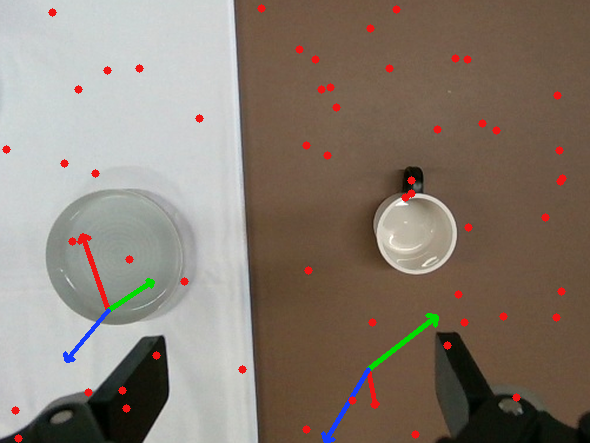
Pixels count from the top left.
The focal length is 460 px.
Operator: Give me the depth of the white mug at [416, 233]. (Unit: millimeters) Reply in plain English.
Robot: From the viewpoint of this photo, the white mug at [416, 233] is 615 millimeters away.
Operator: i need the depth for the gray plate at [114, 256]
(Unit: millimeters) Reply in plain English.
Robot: The z-distance from the camera to the gray plate at [114, 256] is 622 millimeters.
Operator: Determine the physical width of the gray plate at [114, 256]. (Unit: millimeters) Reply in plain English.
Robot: Side to side, the width of the gray plate at [114, 256] is about 186 millimeters.
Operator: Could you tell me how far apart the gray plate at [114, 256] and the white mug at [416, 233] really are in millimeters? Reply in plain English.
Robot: As the crow flies, the gray plate at [114, 256] to the white mug at [416, 233] is 412 millimeters.
